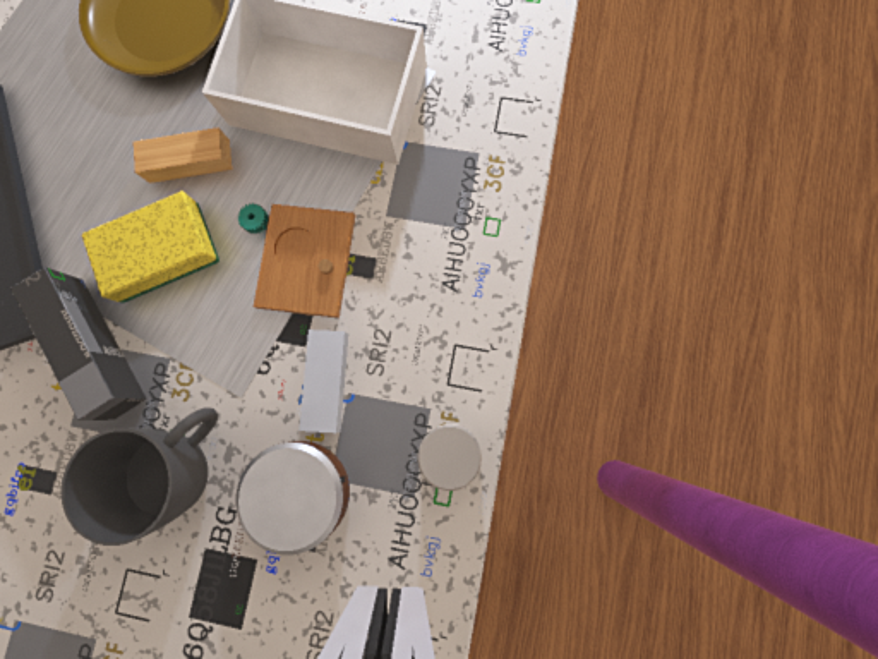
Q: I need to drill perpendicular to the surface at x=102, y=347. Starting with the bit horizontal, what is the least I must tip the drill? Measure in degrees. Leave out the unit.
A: 0
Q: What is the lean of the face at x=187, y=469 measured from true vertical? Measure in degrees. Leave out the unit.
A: 5
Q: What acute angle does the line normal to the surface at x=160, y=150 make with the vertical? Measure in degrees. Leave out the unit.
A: 0
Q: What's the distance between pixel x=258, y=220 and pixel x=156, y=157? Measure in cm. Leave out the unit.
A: 10.8
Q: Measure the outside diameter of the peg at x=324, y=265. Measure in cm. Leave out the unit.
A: 1.2
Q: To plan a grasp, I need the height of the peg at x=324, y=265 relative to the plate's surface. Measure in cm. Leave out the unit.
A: 0.8
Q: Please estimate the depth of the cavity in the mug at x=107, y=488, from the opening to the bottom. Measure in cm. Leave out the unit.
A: 6.2
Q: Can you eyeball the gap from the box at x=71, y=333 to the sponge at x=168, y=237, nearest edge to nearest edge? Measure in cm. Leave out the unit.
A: 2.0
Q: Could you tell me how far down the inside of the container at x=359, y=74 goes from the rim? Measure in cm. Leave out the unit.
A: 4.8
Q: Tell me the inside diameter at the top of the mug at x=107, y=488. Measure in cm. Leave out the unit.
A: 7.8
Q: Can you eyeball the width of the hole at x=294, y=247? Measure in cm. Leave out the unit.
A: 3.8
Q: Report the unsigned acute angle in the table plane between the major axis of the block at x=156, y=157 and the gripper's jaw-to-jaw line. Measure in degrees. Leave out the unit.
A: 10
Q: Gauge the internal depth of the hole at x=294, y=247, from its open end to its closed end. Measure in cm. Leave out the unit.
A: 0.4
